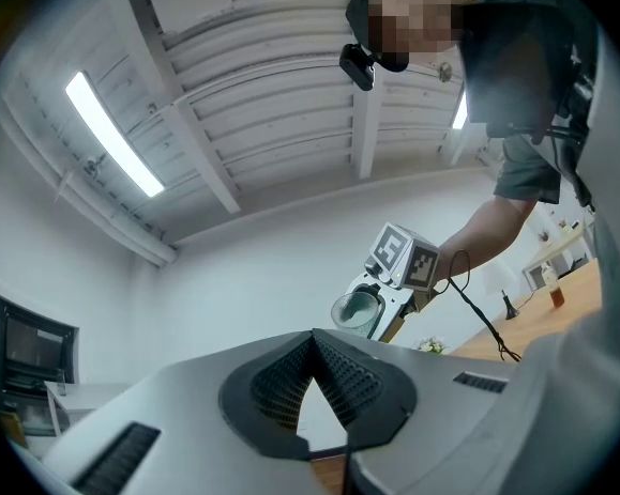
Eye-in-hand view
measured distance the cup located at [356, 310] to the spot at [226, 341] (metres):
1.6
the cup located at [356, 310] depth (metres):
0.3
the spot at [381, 261] to the spot at [381, 107] dist (metres):
2.0
depth of the spot at [246, 111] (metres):
1.2
the spot at [226, 341] camera range (metres):
1.4
the spot at [202, 117] depth (from camera) (metres):
1.1
the spot at [180, 315] to the spot at [208, 272] straight line (metres):
0.6
more distant of the spot at [180, 315] / the spot at [381, 261]:
spot at [180, 315]
